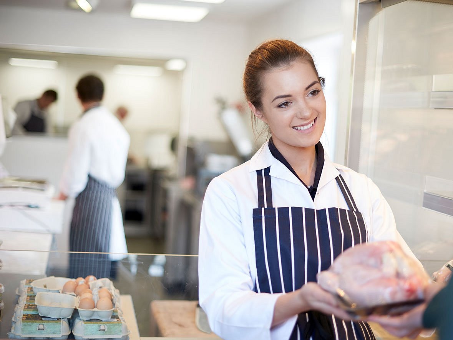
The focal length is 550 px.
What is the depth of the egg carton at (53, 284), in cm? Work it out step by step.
Opposite edges: (32, 281), (71, 279)
Real size ≈ 11.4 cm
Size in pixels = sqrt((71 - 32)^2 + (281 - 279)^2) = 39 px
Depth = focal length * real size / size in pixels = 550 * 11.4 / 39 = 160.8 cm
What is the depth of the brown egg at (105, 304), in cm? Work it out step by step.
Opposite edges: (95, 305), (113, 305)
Real size ≈ 4.9 cm
Size in pixels = 113 - 95 = 18 px
Depth = focal length * real size / size in pixels = 550 * 4.9 / 18 = 149.7 cm
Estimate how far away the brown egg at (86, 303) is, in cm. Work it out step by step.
Opposite edges: (78, 304), (95, 304)
Real size ≈ 4.5 cm
Size in pixels = 95 - 78 = 17 px
Depth = focal length * real size / size in pixels = 550 * 4.5 / 17 = 145.6 cm
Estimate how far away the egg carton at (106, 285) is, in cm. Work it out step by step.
Opposite edges: (89, 284), (119, 290)
Real size ≈ 8.9 cm
Size in pixels = sqrt((119 - 89)^2 + (290 - 284)^2) = 31 px
Depth = focal length * real size / size in pixels = 550 * 8.9 / 31 = 157.9 cm
